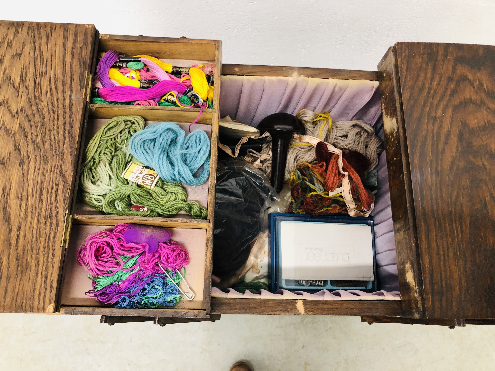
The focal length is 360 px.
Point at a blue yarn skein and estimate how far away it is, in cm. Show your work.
Pixel: (173, 153)
Edges: (130, 137), (209, 166)
Apparent span = sqrt((209 - 130)^2 + (166 - 137)^2) = 84 px
True span: about 10.6 cm
Distance from the camera = focal length * true span / apparent span = 360 * 10.6 / 84 = 45.4 cm
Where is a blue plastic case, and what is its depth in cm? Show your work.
Pixel: (323, 283)
Edges: (270, 245), (375, 267)
Apparent span = sqrt((375 - 270)^2 + (267 - 245)^2) = 107 px
True span: about 16.5 cm
Distance from the camera = focal length * true span / apparent span = 360 * 16.5 / 107 = 55.5 cm
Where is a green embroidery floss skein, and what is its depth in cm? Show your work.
Pixel: (121, 189)
Edges: (87, 144), (203, 218)
Apparent span = sqrt((203 - 87)^2 + (218 - 144)^2) = 138 px
True span: about 17.4 cm
Distance from the camera = focal length * true span / apparent span = 360 * 17.4 / 138 = 45.4 cm
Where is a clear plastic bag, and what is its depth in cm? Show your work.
Pixel: (238, 217)
Edges: (226, 287), (248, 162)
Apparent span = sqrt((248 - 226)^2 + (287 - 162)^2) = 127 px
True span: about 19.4 cm
Distance from the camera = focal length * true span / apparent span = 360 * 19.4 / 127 = 55.0 cm
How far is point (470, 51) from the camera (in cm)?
46.5
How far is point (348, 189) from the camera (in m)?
0.53
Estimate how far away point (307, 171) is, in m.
0.55
